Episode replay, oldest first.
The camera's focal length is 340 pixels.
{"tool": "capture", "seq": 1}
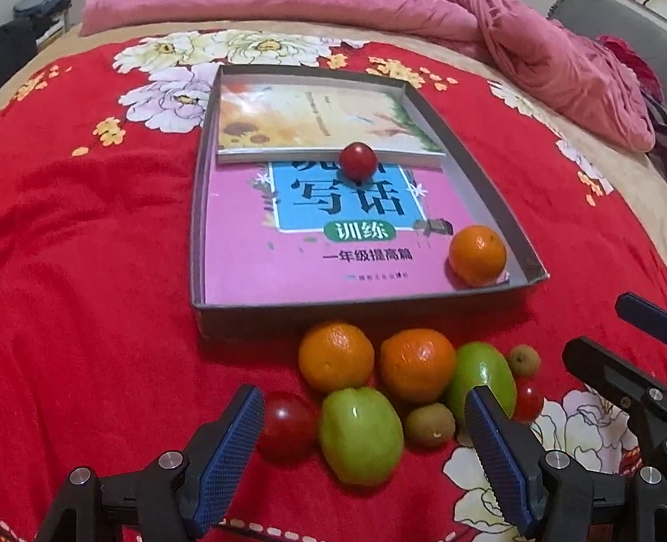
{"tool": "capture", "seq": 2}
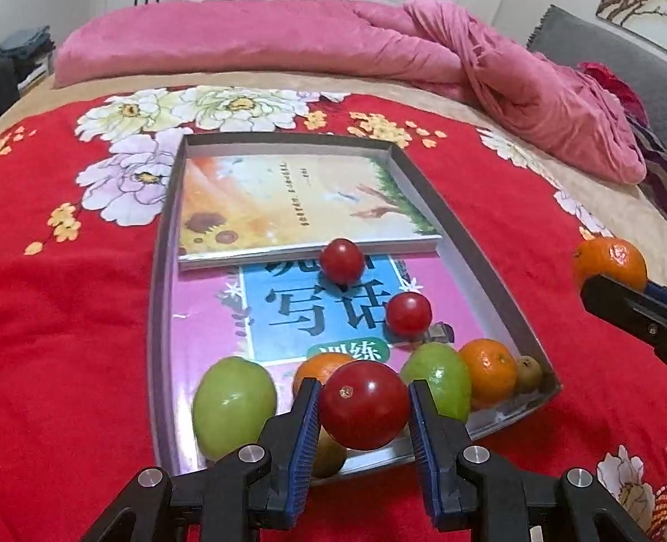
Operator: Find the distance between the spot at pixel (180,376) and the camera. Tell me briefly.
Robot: That's 0.167 m.
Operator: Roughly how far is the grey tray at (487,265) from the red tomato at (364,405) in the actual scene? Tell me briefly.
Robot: My estimate is 0.183 m.
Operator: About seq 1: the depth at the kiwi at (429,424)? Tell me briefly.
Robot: Somewhere near 0.158 m.
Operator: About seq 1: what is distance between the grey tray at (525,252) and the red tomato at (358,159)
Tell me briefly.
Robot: That's roughly 0.144 m.
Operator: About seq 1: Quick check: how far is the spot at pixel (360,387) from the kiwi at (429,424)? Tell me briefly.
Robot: About 0.042 m.
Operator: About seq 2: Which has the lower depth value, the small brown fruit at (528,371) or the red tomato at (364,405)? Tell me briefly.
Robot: The red tomato is closer to the camera.
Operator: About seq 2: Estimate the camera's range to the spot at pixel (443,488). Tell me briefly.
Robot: I'd say 0.063 m.
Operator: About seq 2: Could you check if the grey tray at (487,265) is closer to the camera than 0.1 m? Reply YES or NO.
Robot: NO
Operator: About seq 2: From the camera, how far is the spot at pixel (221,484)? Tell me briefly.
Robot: Looks like 0.063 m.
